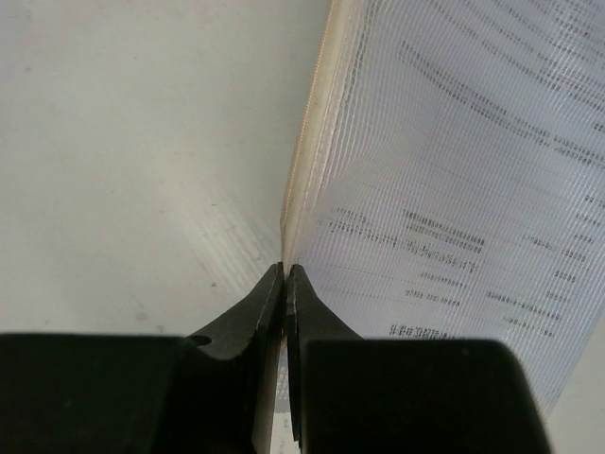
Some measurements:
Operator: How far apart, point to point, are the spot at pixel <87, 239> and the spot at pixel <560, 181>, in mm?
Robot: 301
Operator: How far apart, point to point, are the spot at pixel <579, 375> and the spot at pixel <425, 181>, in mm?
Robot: 160
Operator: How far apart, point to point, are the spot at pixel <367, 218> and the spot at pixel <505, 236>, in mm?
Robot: 86
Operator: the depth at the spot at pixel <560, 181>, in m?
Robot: 0.219
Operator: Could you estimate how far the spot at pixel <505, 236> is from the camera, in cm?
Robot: 22.2
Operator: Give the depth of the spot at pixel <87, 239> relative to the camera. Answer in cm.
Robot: 24.5
